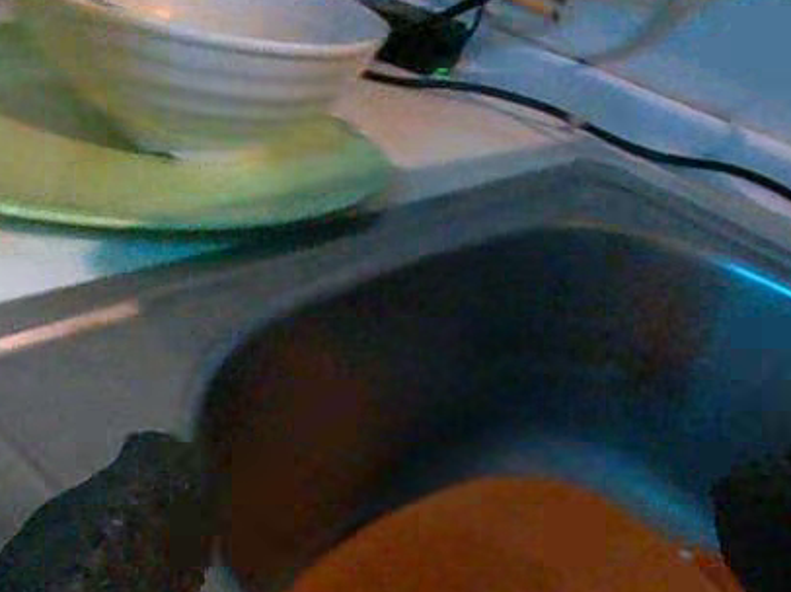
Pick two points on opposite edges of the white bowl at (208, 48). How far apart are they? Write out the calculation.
Physical size ~ 12.2 cm
Edges: (41, 48), (375, 48)
Apparent size = 375 - 41 = 334 px
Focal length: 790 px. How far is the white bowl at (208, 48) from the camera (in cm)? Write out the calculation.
Distance = focal length * physical size / apparent size = 790 * 12.2 / 334 = 28.9 cm
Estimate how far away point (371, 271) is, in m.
0.313
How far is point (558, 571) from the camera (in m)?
0.357
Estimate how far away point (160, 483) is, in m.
0.084
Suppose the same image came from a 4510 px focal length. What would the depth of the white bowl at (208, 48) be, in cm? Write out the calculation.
Distance = focal length * physical size / apparent size = 4510 * 12.2 / 334 = 164.7 cm
